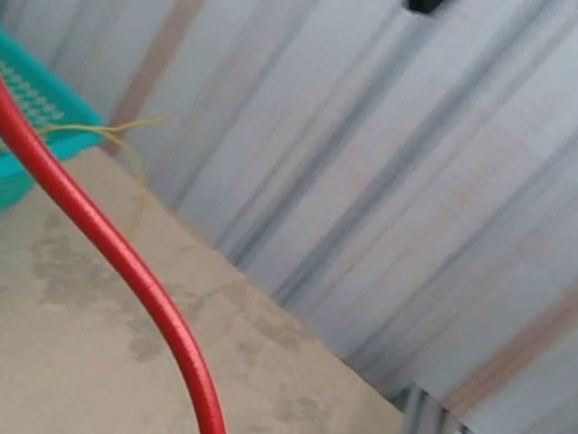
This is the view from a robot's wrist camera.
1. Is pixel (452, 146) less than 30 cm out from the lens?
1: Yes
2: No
2
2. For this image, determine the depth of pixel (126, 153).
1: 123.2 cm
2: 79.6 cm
2
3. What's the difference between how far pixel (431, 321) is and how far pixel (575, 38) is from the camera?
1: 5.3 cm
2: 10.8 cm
2
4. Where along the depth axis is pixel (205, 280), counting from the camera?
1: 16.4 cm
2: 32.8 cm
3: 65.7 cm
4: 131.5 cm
3
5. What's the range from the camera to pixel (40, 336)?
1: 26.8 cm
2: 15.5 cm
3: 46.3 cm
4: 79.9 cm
3
